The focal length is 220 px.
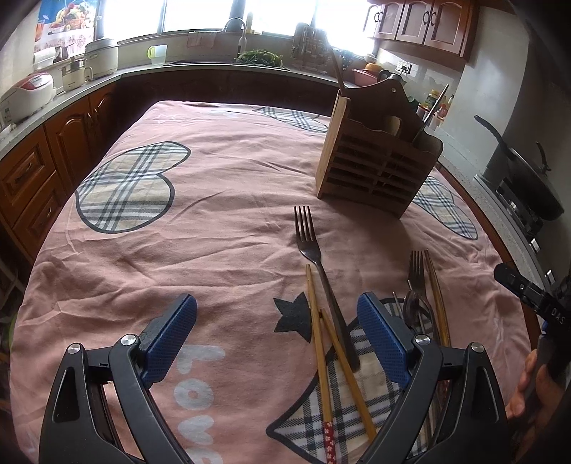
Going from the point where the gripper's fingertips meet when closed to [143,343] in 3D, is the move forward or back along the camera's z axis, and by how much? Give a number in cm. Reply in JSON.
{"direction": "back", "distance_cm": 6.5}

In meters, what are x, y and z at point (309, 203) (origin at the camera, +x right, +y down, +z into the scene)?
(0.044, -0.039, 0.278)

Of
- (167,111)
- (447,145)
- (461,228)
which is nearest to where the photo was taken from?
(461,228)

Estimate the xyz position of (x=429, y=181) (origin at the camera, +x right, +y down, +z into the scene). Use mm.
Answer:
(373, -127, 423)

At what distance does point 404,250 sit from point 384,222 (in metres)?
0.05

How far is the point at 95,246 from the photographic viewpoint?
171 mm

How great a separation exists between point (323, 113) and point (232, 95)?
1.931 ft

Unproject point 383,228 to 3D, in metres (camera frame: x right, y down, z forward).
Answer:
(0.148, -0.007, 0.273)

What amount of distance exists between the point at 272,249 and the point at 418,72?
177.7cm

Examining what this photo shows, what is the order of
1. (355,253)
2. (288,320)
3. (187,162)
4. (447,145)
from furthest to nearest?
(447,145) → (187,162) → (355,253) → (288,320)

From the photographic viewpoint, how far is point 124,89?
92.1 centimetres

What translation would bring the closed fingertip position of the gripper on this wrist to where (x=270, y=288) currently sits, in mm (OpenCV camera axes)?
(-3, 12, 55)

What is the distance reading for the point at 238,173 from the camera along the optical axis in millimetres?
295

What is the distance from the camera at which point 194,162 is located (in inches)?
11.63

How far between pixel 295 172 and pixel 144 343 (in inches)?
12.04

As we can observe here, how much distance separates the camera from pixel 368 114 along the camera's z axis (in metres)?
0.25

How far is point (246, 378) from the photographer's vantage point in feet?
0.44

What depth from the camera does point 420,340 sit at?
0.212 feet

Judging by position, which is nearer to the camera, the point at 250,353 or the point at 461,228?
the point at 250,353

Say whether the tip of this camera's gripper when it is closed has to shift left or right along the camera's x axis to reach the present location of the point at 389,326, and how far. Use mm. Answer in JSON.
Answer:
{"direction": "right", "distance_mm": 49}

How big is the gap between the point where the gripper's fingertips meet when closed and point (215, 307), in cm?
6.2

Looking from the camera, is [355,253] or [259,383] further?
[355,253]

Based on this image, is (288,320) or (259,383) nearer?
(259,383)

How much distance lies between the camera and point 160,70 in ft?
2.97

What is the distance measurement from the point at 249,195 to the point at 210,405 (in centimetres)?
22.5

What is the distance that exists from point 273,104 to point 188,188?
120.4cm

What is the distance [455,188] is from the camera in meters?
0.47
